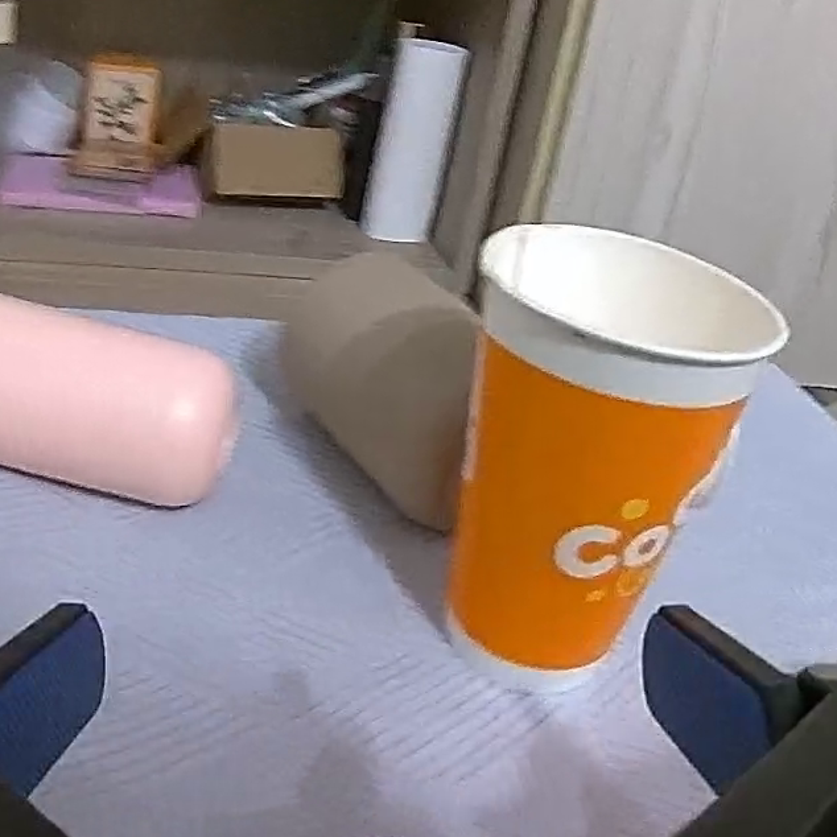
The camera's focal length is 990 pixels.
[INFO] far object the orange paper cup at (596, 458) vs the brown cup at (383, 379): The brown cup
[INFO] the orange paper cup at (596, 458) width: 76mm
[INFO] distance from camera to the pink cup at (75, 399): 334mm
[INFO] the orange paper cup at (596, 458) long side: 141mm
